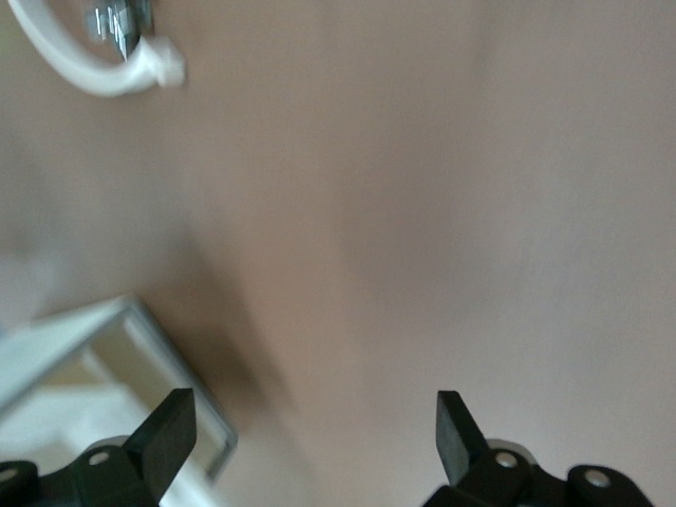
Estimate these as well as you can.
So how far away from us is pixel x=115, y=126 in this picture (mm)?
396 millimeters
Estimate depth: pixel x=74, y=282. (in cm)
58.9 centimeters
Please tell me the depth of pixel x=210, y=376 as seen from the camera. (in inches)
22.5 inches
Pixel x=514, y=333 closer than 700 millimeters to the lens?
yes
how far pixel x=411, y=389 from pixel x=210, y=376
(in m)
0.297 meters
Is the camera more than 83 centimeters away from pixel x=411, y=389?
no
